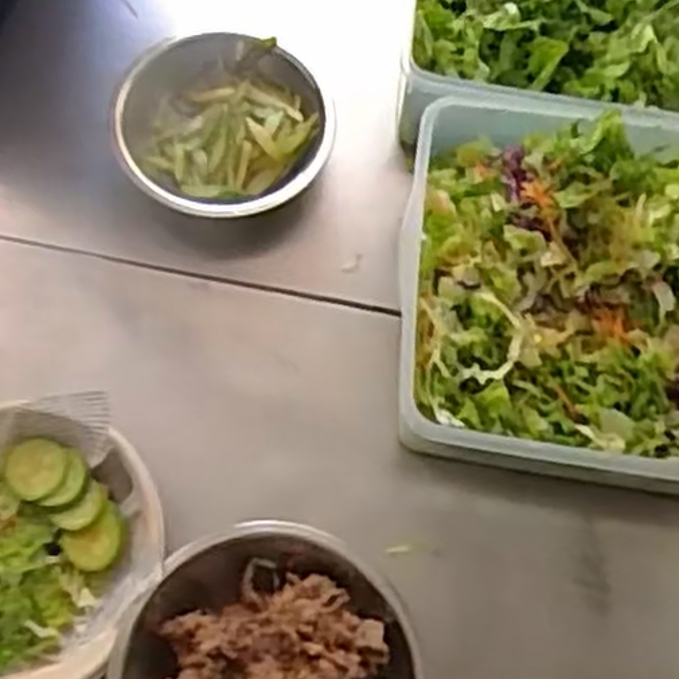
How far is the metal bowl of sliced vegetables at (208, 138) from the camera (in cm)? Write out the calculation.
Endpoints: (111, 126), (334, 126)
True size: about 17.8 cm
Apparent size = 334 - 111 = 223 px
Focal length: about 970 px
Distance = focal length * true size / apparent size = 970 * 17.8 / 223 = 77.4 cm
